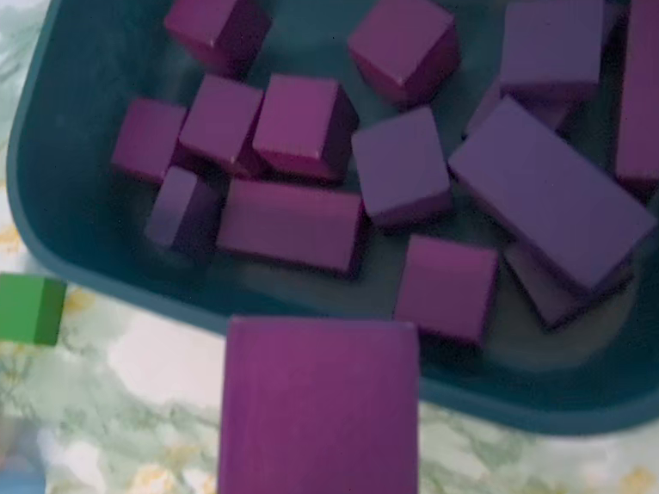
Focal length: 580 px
Measured along its longest side, the purple brick located at column 556, row 201 is about 5.8 cm.
Measured from the camera, the purple brick located at column 556, row 201 is 17.8 cm away.
